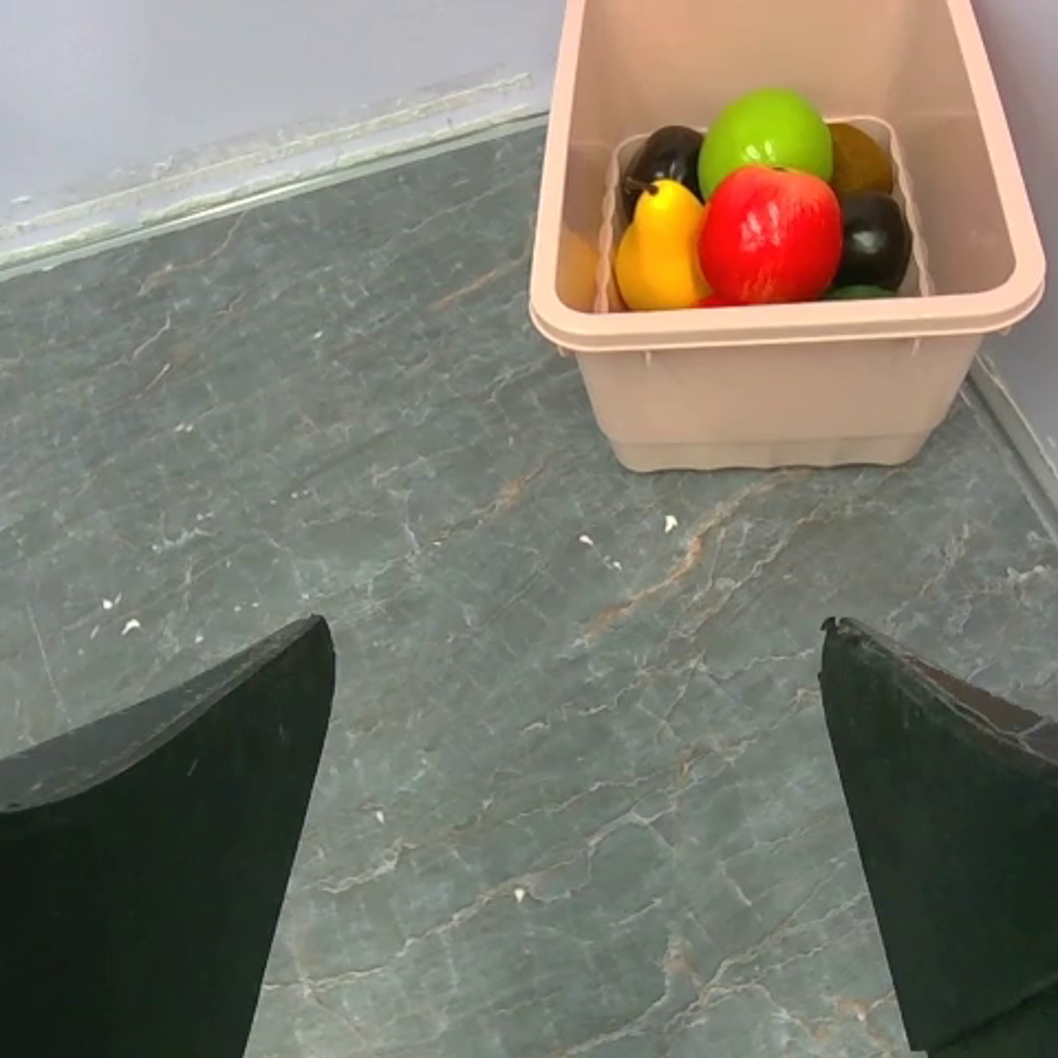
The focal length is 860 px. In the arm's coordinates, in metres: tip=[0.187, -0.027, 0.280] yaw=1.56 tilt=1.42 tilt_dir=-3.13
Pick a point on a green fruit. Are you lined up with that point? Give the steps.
Green fruit: pixel (772, 126)
Going straight down, the gripper lands at: (679, 873)
Gap right in the image ≈ 0.083 m
Gap up in the image ≈ 0.384 m
Image right, in the arm's axes = (cos(yaw), sin(yaw)) = (cos(1.56), sin(1.56)) = (0.011, 1.000)
Image up, in the arm's axes = (-sin(yaw), cos(yaw)) = (-1.000, 0.011)
Move = gap right × image right + gap up × image up = 0.083 × (0.011, 1.000) + 0.384 × (-1.000, 0.011) = (-0.383, 0.087) m
New position = tip + move = (0.187, -0.027) + (-0.383, 0.087) = (-0.196, 0.060) m
Length of the move = √((-0.383)² + 0.087²) = 0.393 m
Lined up (within 0.02 m)? 0.393 ≥ 0.02, so no
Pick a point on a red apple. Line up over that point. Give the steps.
Red apple: pixel (772, 230)
Going straight down, the gripper lands at: (679, 873)
Gap right in the image ≈ 0.073 m
Gap up in the image ≈ 0.293 m
Image right, in the arm's axes = (cos(yaw), sin(yaw)) = (cos(1.56), sin(1.56)) = (0.011, 1.000)
Image up, in the arm's axes = (-sin(yaw), cos(yaw)) = (-1.000, 0.011)
Move = gap right × image right + gap up × image up = 0.073 × (0.011, 1.000) + 0.293 × (-1.000, 0.011) = (-0.292, 0.076) m
New position = tip + move = (0.187, -0.027) + (-0.292, 0.076) = (-0.105, 0.049) m
Length of the move = √((-0.292)² + 0.076²) = 0.302 m
Lined up already (within 0.02 m)? 0.302 ≥ 0.02, so no
